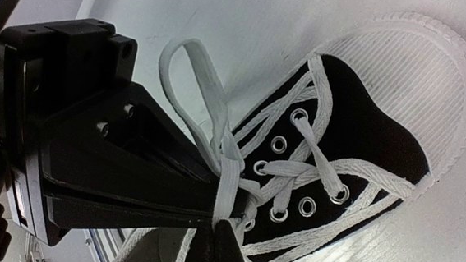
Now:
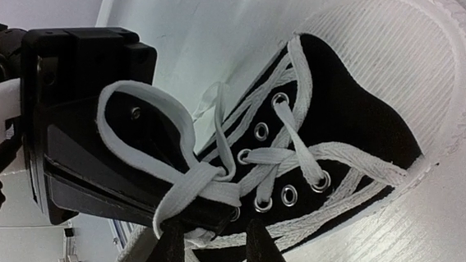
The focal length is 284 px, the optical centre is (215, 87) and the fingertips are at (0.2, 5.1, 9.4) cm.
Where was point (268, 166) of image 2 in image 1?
[286, 178]
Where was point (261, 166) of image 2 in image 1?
[279, 178]
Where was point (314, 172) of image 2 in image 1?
[335, 185]
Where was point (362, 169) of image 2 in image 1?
[379, 184]
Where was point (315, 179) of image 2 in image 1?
[335, 192]
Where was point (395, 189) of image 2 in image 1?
[403, 201]
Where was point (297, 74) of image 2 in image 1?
[319, 92]
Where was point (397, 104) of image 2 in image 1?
[413, 128]
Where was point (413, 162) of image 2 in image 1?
[421, 178]
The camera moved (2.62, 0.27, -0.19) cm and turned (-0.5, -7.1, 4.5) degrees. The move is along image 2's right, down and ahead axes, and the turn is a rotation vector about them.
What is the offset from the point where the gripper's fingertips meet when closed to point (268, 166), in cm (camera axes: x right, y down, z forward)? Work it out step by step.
Same point in image 1: (286, 178)
Lens distortion: small
With the camera's turn undone = (286, 178) rotated by (0.5, 7.1, -4.5) degrees = (332, 172)
Shift in x = 332 - 268 = 64 px
Pixels from centre = 332 - 215 = 117 px
Depth = (focal length * move right - pixels from centre * move ahead) / shift = (284 * 2.62 - 117 * (-0.19)) / 64 = (744.08 - (-22.23)) / 64 = 766.31 / 64 = 12.0 cm
Right of the camera ≈ 2.3 cm
Down from the camera ≈ 3.5 cm
Offset = (right, down, depth) - fingertips = (2.3, 3.5, 12.0) - (0.2, 5.1, 9.4) = (2.1, -1.6, 2.6) cm
Between the fingers? no
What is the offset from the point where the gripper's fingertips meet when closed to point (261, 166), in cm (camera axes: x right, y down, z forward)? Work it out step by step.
Same point in image 1: (279, 178)
Lens distortion: small
With the camera's turn undone = (279, 178) rotated by (0.5, 7.1, -4.5) degrees = (324, 172)
Shift in x = 324 - 261 = 63 px
Pixels from centre = 324 - 215 = 109 px
Depth = (focal length * move right - pixels from centre * move ahead) / shift = (284 * 2.62 - 109 * (-0.19)) / 63 = (744.08 - (-20.71)) / 63 = 764.79 / 63 = 12.1 cm
Right of the camera = (x - centre x) * depth / focal length = (261 - 215) * 12.1 / 284 = 2.0 cm
Down from the camera = (y - centre y) * depth / focal length = (166 - 87) * 12.1 / 284 = 3.4 cm
Offset = (right, down, depth) - fingertips = (2.0, 3.4, 12.1) - (0.2, 5.1, 9.4) = (1.8, -1.7, 2.7) cm
Between the fingers? no
